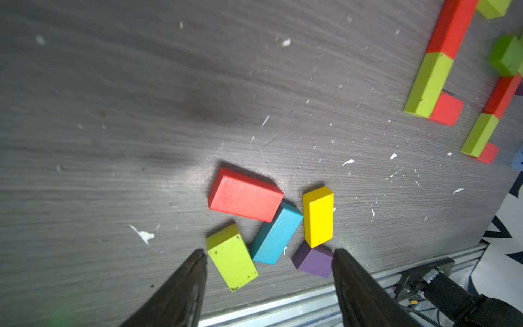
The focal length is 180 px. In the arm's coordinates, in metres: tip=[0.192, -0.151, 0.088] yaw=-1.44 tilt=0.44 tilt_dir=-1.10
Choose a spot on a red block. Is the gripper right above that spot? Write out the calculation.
Red block: pixel (240, 195)
Going straight down, the gripper lands at: (235, 200)
Error right in the picture ≈ 0.004 m
Error up in the picture ≈ 0.002 m
Picture right, in the arm's axes = (cos(yaw), sin(yaw)) = (cos(-1.44), sin(-1.44)) = (0.130, -0.991)
Picture up, in the arm's axes = (-sin(yaw), cos(yaw)) = (0.991, 0.130)
Move = error right · picture right + error up · picture up = 0.004 · (0.130, -0.991) + 0.002 · (0.991, 0.130) = (0.003, -0.004) m
New position = tip + move = (0.192, -0.151) + (0.003, -0.004) = (0.195, -0.155) m
Length of the move = √(0.003² + (-0.004)²) = 0.005 m
Lined up (within 0.02 m)? 0.005 < 0.02, so yes
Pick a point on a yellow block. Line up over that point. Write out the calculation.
Yellow block: pixel (318, 200)
Going straight down, the gripper lands at: (235, 200)
Error right in the picture ≈ 0.084 m
Error up in the picture ≈ -0.020 m
Picture right, in the arm's axes = (cos(yaw), sin(yaw)) = (cos(-1.44), sin(-1.44)) = (0.130, -0.991)
Picture up, in the arm's axes = (-sin(yaw), cos(yaw)) = (0.991, 0.130)
Move = error right · picture right + error up · picture up = 0.084 · (0.130, -0.991) + (-0.020) · (0.991, 0.130) = (-0.009, -0.086) m
New position = tip + move = (0.192, -0.151) + (-0.009, -0.086) = (0.183, -0.237) m
Length of the move = √((-0.009)² + (-0.086)²) = 0.086 m
Lined up already (within 0.02 m)? 0.086 ≥ 0.02, so no
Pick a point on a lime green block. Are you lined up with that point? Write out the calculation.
Lime green block: pixel (436, 65)
Going straight down, the gripper lands at: (235, 200)
Error right in the picture ≈ 0.215 m
Error up in the picture ≈ 0.102 m
Picture right, in the arm's axes = (cos(yaw), sin(yaw)) = (cos(-1.44), sin(-1.44)) = (0.130, -0.991)
Picture up, in the arm's axes = (-sin(yaw), cos(yaw)) = (0.991, 0.130)
Move = error right · picture right + error up · picture up = 0.215 · (0.130, -0.991) + 0.102 · (0.991, 0.130) = (0.129, -0.200) m
New position = tip + move = (0.192, -0.151) + (0.129, -0.200) = (0.321, -0.351) m
Length of the move = √(0.129² + (-0.200)²) = 0.238 m
Lined up (within 0.02 m)? 0.238 ≥ 0.02, so no
